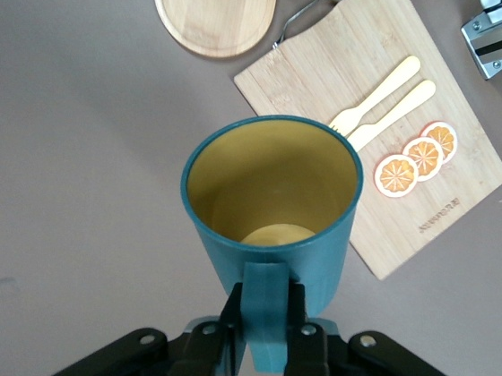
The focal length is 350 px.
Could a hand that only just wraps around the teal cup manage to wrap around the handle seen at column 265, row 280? yes
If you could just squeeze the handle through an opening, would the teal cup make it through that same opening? no
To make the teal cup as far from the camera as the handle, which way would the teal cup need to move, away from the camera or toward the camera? toward the camera
